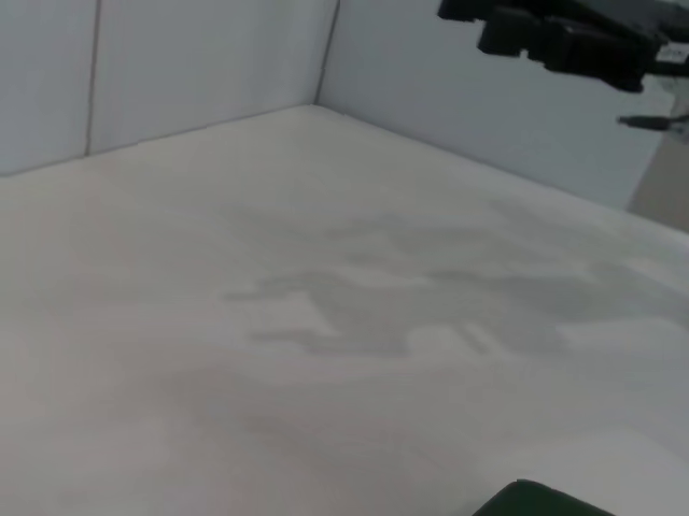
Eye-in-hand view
The spot at pixel x=385, y=181 lies at roughly 26.7 in from the camera.
The Euclidean distance from the spot at pixel x=385, y=181 to the spot at pixel x=277, y=32 measures 8.0 in.
The spot at pixel x=616, y=240 lies at roughly 27.7 in from the camera.
